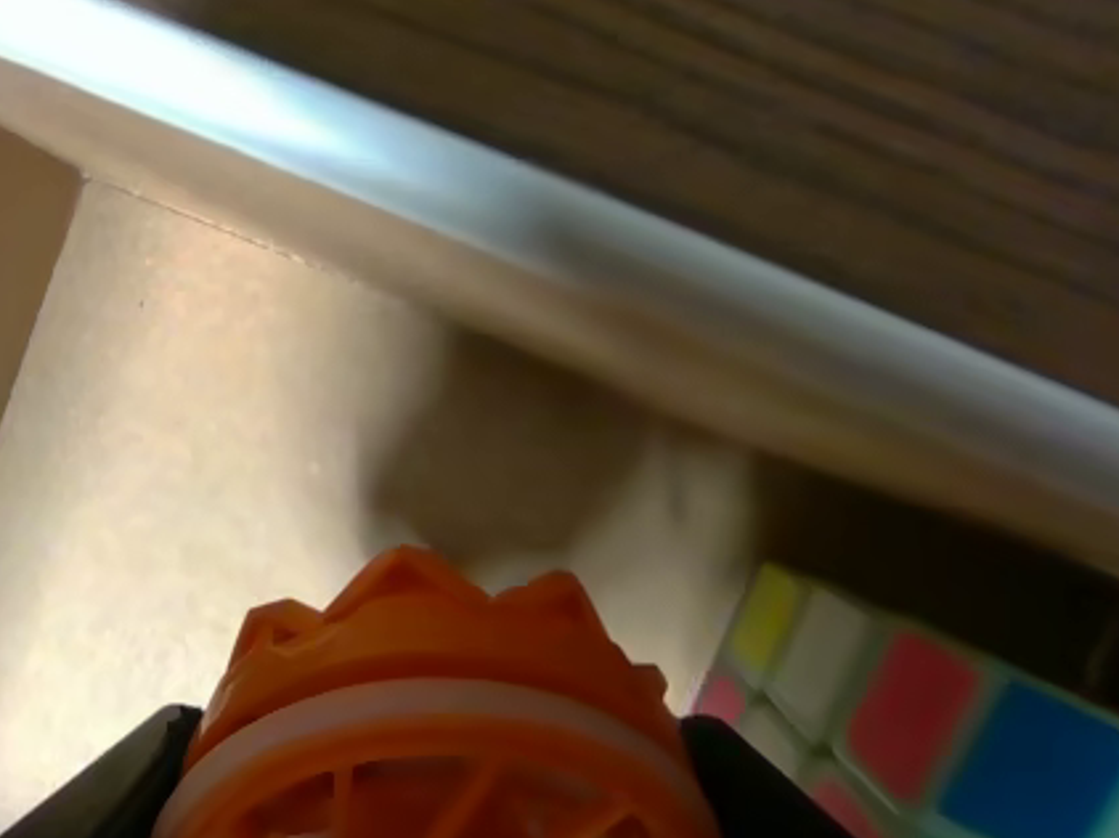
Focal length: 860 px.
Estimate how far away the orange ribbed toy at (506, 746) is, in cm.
7.8
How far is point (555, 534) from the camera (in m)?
0.14
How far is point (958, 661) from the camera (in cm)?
8.6
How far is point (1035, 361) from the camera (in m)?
0.14
